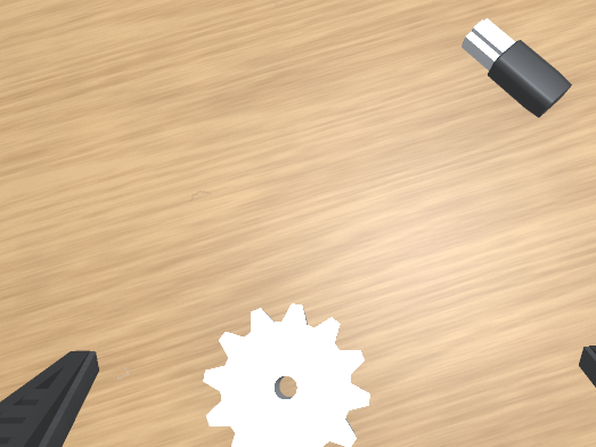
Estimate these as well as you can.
(1) Of the plug at pixel (516,67) and the gear at pixel (275,414), which is a longer way from the camera?
Solution: plug
(2) What is the distance between the camera and the surface at (382,423) in cm? No need to be exact.
Solution: 17
(3) Estimate the camera's range to the surface at (54,338). I need it in cm. No need to be exact.
Solution: 19
(4) What distance is the surface at (462,24) from the camera at in cm? No need to be exact.
Solution: 21
